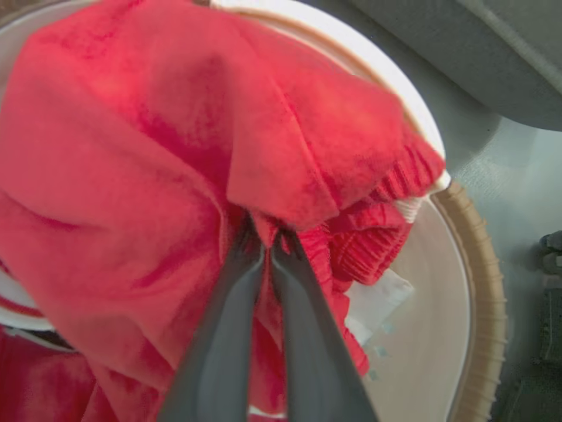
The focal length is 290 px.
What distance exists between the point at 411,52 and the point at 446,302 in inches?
11.56

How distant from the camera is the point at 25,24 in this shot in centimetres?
8.9

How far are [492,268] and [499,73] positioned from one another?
0.717ft

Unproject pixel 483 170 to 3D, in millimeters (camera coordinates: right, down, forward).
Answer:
(245, -50, 353)

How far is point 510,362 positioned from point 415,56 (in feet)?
1.164

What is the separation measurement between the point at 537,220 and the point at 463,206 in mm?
349

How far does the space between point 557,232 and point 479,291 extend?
0.876 ft

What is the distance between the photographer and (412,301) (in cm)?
15.4

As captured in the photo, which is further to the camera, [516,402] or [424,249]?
[516,402]

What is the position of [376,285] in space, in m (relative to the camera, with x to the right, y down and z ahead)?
(0.054, 0.042, 0.167)

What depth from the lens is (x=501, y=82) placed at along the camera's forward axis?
258 millimetres

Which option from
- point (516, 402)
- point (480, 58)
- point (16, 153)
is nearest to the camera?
point (16, 153)

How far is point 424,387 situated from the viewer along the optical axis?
13.0cm

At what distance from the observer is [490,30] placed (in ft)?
0.700

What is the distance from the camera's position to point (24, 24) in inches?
3.50

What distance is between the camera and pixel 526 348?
0.326 meters

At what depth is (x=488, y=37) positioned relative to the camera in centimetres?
22.0

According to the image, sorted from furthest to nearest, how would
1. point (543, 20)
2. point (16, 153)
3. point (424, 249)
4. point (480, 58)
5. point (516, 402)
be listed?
point (516, 402) → point (480, 58) → point (543, 20) → point (424, 249) → point (16, 153)

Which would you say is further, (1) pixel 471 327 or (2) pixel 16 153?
(1) pixel 471 327

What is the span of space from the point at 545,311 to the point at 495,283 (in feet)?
0.944

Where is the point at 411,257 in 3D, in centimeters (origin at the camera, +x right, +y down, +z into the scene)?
(6.8, 2.4, 15.2)

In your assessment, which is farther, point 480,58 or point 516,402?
point 516,402

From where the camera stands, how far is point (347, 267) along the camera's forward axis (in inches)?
4.91
